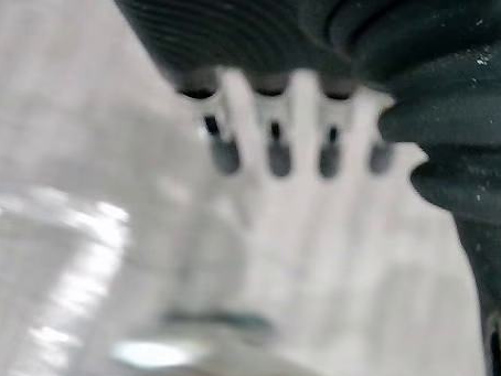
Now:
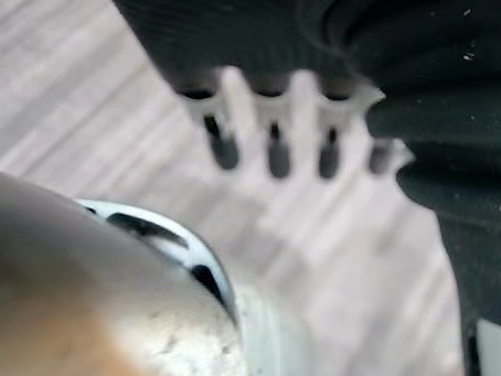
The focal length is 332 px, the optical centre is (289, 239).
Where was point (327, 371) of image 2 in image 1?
[447, 337]
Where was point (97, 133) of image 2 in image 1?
[198, 235]
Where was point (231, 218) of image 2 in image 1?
[328, 254]
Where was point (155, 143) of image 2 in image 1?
[244, 221]
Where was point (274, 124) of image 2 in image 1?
on the gripper
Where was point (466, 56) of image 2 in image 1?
on the gripper
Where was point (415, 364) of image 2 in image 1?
out of view
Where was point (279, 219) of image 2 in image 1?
[366, 236]
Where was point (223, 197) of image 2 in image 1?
[315, 240]
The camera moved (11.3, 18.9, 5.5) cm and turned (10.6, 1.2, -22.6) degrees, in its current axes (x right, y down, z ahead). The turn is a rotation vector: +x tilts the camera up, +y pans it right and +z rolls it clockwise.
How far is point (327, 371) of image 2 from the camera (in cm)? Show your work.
In image 1: (447, 337)
Lens distortion: small
Without the rotation = (447, 337) rotated by (-10.6, -1.2, 22.6) degrees = (387, 464)
Disparity in y = 464 − 371 = 93 px
Pixels from centre = 464 − 239 = 225 px
Depth = (focal length × move down − pixels from centre × move ahead) / disparity = (332 × 18.9 − 225 × 5.5) / 93 = (6274.8 − 1237.5) / 93 = 5037.3 / 93 = 54.2 cm
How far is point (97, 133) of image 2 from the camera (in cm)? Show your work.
In image 1: (198, 235)
Lens distortion: small
Without the rotation = (198, 235) rotated by (-10.6, -1.2, 22.6) degrees = (187, 259)
Disparity in y = 259 − 133 = 126 px
Pixels from centre = 259 − 239 = 20 px
Depth = (focal length × move down − pixels from centre × move ahead) / disparity = (332 × 18.9 − 20 × 5.5) / 126 = (6274.8 − 110) / 126 = 6164.8 / 126 = 48.9 cm
